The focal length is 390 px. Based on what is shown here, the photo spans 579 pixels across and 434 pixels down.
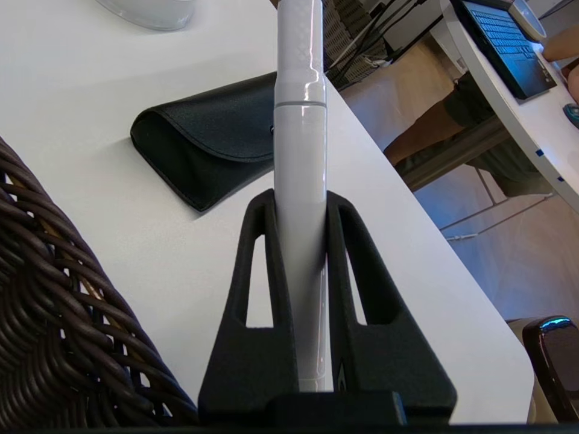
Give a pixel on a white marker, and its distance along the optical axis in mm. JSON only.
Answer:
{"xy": [300, 139], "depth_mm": 116}

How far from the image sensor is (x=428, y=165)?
1.317 metres

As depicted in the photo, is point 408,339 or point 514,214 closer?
point 408,339

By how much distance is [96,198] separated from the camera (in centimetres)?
22.9

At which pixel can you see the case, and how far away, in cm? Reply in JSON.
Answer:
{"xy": [207, 145], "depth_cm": 25.4}

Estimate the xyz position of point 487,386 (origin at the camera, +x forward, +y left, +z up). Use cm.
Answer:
(36.0, -18.1, -15.6)

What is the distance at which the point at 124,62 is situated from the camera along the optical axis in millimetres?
291

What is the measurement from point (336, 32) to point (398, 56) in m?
1.154

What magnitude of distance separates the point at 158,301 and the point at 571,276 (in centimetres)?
320.1

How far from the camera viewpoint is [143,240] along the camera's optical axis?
0.768 feet

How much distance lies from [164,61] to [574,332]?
130.4 cm

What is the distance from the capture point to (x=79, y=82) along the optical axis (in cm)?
26.0

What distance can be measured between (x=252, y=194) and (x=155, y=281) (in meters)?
0.106

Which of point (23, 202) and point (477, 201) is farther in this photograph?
point (477, 201)

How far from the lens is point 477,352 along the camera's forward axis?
1.231 feet

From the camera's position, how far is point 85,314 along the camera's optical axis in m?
0.109

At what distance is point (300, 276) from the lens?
0.117m

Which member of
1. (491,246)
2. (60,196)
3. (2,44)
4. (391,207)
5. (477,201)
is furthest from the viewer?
(477,201)

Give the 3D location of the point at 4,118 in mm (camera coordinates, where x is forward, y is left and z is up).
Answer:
(220, 167, 58)
